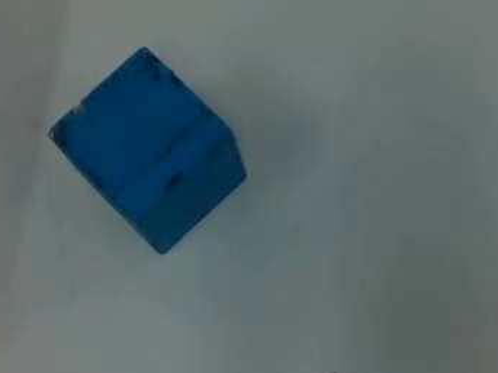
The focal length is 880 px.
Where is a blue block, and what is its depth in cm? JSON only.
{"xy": [144, 140], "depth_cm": 32.1}
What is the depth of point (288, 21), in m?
0.383
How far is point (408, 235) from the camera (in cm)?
35.8
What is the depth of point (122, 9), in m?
0.389
